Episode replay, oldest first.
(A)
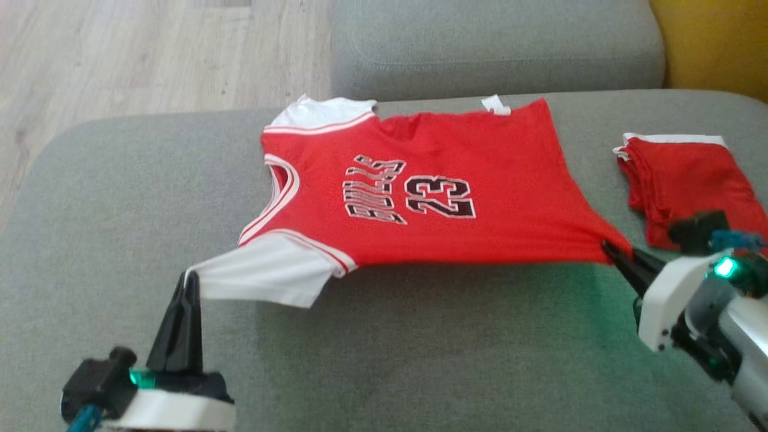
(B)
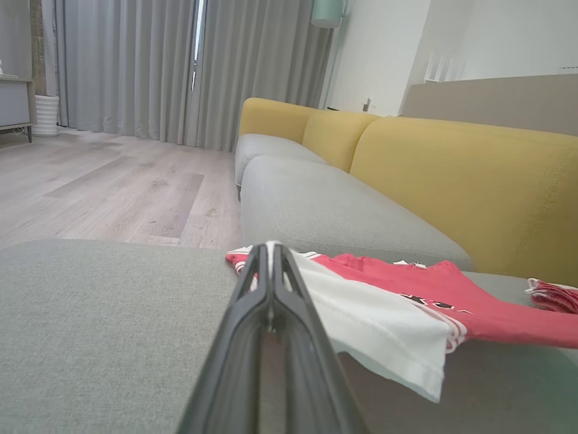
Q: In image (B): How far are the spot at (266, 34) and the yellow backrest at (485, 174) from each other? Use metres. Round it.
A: I get 3.3 m.
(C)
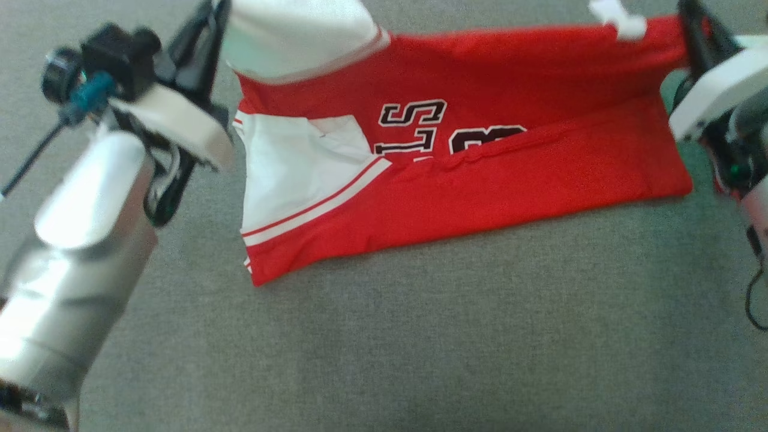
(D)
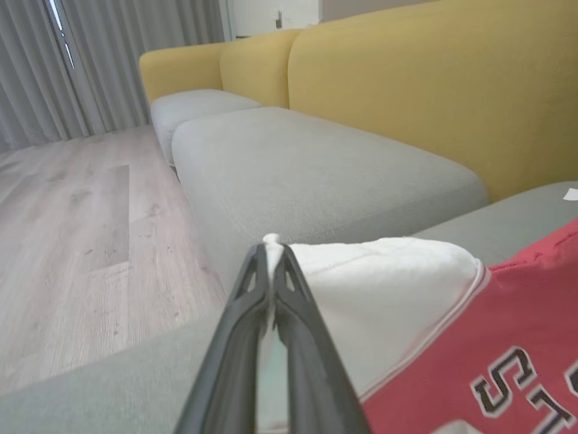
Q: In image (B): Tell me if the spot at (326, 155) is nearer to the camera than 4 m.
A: Yes.
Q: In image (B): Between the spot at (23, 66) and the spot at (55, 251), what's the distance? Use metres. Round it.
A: Roughly 3.2 m in a straight line.
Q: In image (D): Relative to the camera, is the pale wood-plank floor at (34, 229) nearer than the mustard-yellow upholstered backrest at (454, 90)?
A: No.
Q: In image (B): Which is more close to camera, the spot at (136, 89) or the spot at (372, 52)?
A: That would be the spot at (372, 52).
